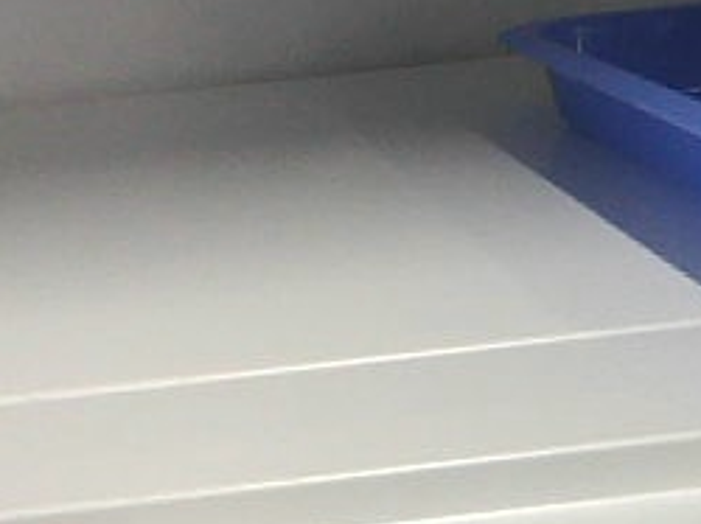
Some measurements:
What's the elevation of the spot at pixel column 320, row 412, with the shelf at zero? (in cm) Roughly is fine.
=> 0 centimeters
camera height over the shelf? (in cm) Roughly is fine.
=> 13 centimeters
